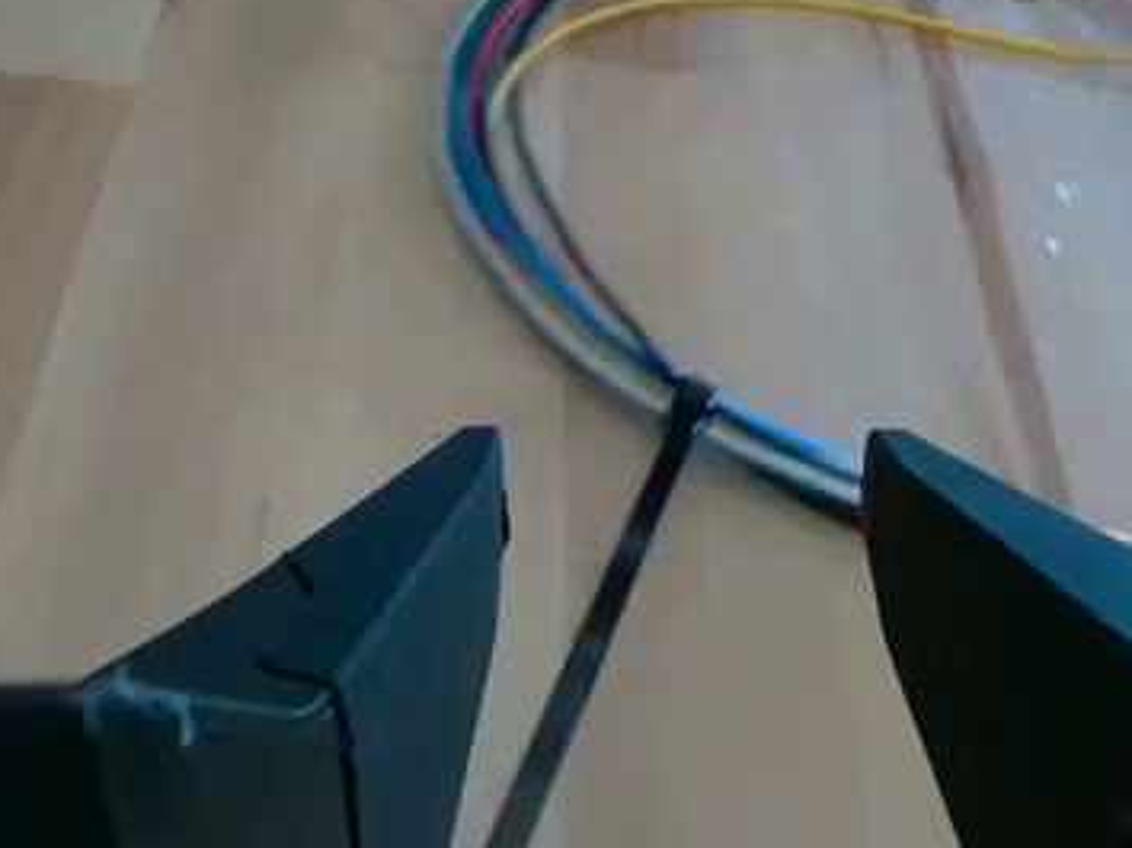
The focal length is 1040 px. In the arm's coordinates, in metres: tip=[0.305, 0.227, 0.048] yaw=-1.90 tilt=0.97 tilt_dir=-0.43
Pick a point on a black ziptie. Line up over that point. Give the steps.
Black ziptie: pixel (612, 571)
Where the gripper would land: (601, 649)
Error right in the image ≈ 0.002 m
Error up in the image ≈ 0.012 m
Image right, in the arm's axes = (cos(yaw), sin(yaw)) = (cos(-1.90), sin(-1.90)) = (-0.323, -0.946)
Image up, in the arm's axes = (-sin(yaw), cos(yaw)) = (0.946, -0.323)
Move = error right · image right + error up · image up = 0.002 · (-0.323, -0.946) + 0.012 · (0.946, -0.323) = (0.011, -0.006) m
Target = tip + move = (0.305, 0.227) + (0.011, -0.006) = (0.316, 0.221) m
Distance to move = √(0.011² + (-0.006)²) = 0.013 m
Lined up before moving (within 0.02 m)? 0.013 < 0.02, so yes
